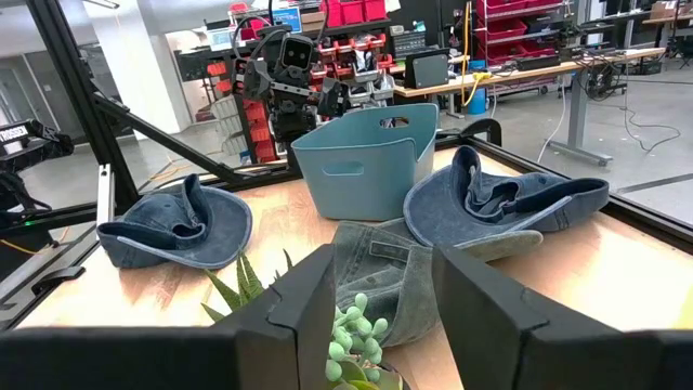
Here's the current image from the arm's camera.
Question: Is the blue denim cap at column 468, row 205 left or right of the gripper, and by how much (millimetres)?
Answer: right 147

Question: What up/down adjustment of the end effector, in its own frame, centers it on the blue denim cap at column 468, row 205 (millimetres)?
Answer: down 114

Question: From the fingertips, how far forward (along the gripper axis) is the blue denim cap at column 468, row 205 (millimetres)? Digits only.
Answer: 327

